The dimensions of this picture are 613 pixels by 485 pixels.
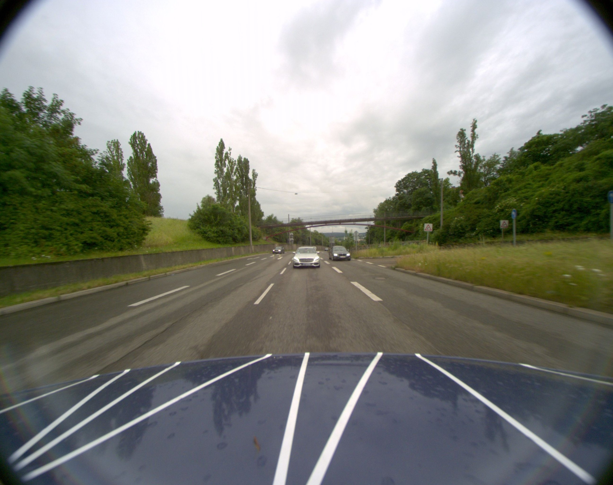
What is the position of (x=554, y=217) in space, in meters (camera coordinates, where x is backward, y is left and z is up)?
(-20.40, -23.39, 2.60)

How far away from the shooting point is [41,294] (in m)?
7.54

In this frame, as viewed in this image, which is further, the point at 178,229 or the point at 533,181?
the point at 533,181

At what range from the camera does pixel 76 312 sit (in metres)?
6.04

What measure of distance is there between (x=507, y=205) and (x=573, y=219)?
729 centimetres

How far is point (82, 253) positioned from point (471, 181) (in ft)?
187

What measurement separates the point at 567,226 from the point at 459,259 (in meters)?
21.5

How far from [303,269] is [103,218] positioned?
473 inches

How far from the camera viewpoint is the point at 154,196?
1988 inches

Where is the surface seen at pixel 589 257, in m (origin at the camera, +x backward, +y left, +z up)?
(-6.16, -8.08, -0.36)

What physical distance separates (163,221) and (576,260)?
3539 centimetres

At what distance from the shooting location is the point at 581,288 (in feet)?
14.7

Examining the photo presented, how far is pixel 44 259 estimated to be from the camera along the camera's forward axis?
8775mm

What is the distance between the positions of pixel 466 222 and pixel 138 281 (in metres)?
39.1

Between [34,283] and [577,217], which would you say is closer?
[34,283]

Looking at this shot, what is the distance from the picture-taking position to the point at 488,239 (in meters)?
27.4

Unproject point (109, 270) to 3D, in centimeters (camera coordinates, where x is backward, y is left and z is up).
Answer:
(-1038, 958, -122)

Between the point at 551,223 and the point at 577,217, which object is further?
the point at 551,223

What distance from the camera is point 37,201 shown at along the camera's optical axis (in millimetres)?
10093

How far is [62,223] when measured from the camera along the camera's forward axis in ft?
32.9

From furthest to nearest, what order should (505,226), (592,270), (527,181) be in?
(527,181) > (505,226) > (592,270)

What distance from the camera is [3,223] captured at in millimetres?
8811

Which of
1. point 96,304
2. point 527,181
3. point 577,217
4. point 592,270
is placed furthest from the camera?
point 527,181
